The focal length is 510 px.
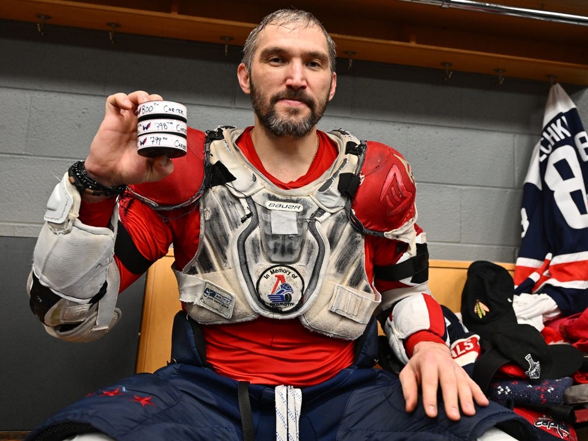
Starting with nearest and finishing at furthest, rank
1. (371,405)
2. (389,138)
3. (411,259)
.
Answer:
(371,405), (411,259), (389,138)

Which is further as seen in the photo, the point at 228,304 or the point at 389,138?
the point at 389,138

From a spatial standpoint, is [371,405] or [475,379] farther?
[475,379]

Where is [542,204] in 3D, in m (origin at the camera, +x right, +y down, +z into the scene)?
(1.04, -0.07, 2.11)

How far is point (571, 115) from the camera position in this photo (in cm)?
213

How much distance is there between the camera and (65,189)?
0.92 metres

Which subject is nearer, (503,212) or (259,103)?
(259,103)

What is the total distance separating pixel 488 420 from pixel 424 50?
1.57 metres

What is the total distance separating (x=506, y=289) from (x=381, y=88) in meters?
0.98

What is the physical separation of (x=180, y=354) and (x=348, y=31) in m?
1.45

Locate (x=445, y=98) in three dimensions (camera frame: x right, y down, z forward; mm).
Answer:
(668, -538, 2242)

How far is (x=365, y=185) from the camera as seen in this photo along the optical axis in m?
1.26

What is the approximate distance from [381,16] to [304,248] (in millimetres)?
1277

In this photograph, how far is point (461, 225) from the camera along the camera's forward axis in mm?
2198

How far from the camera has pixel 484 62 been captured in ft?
6.95

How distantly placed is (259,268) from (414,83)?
141cm

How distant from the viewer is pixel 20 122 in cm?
198

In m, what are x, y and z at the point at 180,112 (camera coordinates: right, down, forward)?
(-0.19, -0.18, 0.86)

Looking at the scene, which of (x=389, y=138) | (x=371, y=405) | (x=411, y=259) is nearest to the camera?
(x=371, y=405)

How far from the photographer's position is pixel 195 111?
2.08 meters

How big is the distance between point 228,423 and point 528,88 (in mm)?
2003

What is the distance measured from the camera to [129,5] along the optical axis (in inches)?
74.4

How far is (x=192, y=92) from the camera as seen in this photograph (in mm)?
2075
